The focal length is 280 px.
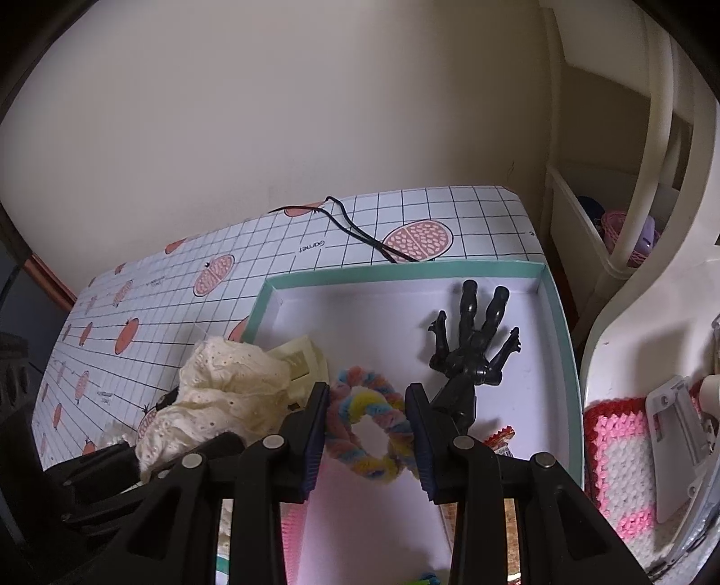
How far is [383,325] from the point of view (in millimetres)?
208

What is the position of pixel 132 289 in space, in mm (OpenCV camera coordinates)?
(-459, -57, 403)

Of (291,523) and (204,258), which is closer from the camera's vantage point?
(291,523)

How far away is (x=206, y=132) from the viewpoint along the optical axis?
320 millimetres

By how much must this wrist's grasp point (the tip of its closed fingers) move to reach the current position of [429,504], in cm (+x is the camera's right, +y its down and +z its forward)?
(3.6, 7.1, 0.2)

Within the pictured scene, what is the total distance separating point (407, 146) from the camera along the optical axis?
32.6 cm

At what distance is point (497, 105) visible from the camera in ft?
0.807

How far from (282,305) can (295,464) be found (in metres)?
0.192

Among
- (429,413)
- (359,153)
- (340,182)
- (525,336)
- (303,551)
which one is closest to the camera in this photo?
(429,413)

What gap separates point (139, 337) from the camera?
1.001 ft

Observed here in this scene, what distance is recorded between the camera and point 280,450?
7.5cm

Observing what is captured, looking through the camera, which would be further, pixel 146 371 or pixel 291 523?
pixel 146 371

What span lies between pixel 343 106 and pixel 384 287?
0.879 feet

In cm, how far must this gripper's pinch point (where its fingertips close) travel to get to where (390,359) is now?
6.4

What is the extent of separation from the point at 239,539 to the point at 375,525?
0.122 meters

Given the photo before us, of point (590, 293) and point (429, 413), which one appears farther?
point (590, 293)

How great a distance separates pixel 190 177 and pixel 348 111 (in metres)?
0.319

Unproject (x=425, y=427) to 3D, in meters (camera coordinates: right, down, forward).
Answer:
(0.021, 0.038, 0.089)

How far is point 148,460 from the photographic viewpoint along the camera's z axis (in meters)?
0.090

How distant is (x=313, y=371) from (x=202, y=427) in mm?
78

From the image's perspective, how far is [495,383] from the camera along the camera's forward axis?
0.472 ft

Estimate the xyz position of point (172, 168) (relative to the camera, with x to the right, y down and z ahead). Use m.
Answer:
(-0.363, -0.281, 0.372)

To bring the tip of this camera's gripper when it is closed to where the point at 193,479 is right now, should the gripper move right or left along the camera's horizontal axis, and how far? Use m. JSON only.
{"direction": "left", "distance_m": 0.050}

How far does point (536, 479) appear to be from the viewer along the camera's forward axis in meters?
0.057

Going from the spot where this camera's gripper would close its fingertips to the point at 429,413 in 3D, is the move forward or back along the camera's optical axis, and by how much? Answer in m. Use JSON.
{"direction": "back", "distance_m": 0.032}

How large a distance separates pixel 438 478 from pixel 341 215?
301mm

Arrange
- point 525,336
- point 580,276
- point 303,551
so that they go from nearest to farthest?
point 303,551, point 525,336, point 580,276
